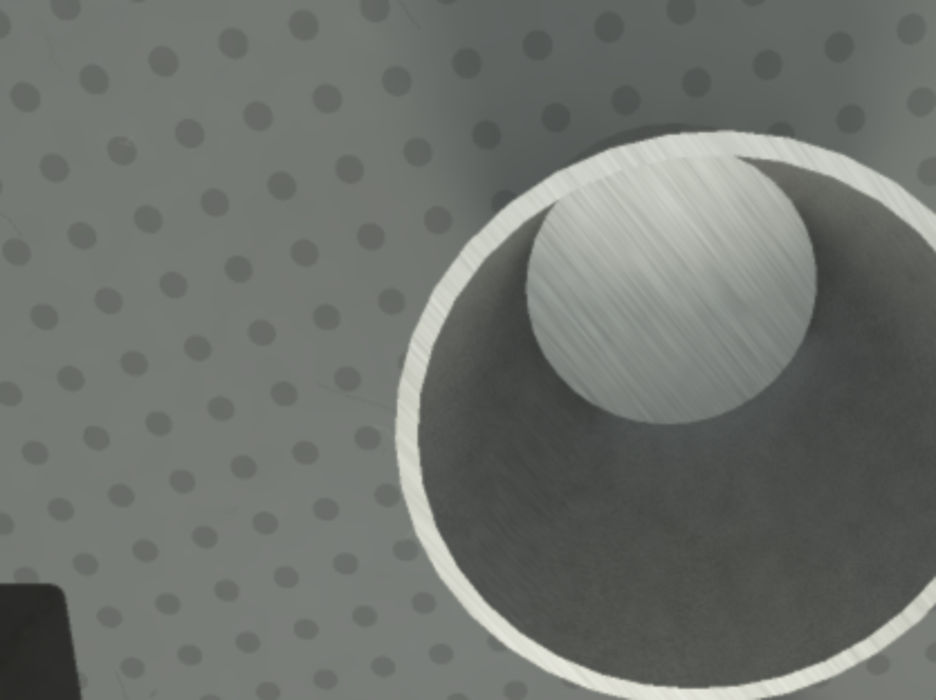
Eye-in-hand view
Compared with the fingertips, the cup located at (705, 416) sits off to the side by 1.8 centimetres right.
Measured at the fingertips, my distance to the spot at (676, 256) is 15.7 centimetres.
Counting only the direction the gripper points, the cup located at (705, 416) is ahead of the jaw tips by 15.7 centimetres.
